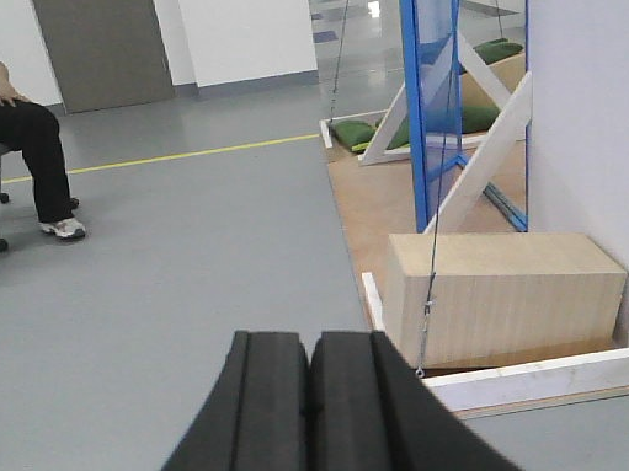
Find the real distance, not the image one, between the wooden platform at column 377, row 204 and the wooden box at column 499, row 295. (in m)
Straight line: 1.19 meters.

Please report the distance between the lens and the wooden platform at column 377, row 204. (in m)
Depth: 2.53 meters.

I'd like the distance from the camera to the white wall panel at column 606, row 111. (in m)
Somewhere near 1.36 meters.

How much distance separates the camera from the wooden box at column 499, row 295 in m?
About 1.37 meters.

